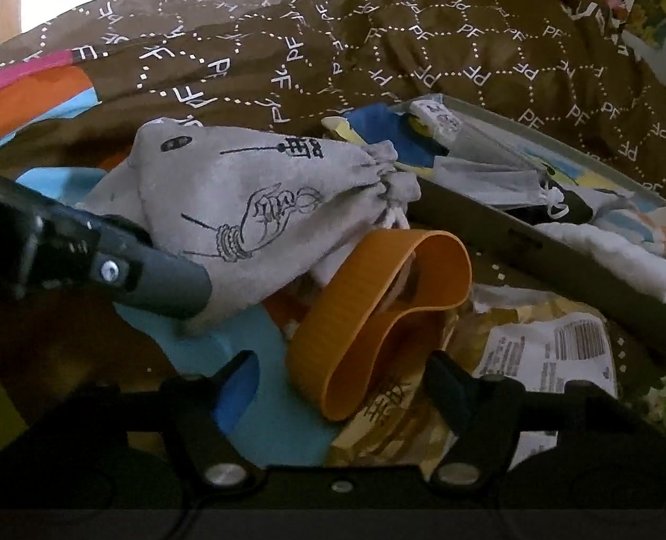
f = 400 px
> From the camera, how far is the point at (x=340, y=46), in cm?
approximately 49.8 centimeters
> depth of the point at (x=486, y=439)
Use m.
approximately 0.063 meters
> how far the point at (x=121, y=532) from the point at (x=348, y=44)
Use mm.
approximately 589 millimeters
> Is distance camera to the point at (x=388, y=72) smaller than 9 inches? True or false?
false
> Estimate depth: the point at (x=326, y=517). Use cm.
approximately 4.6 centimeters
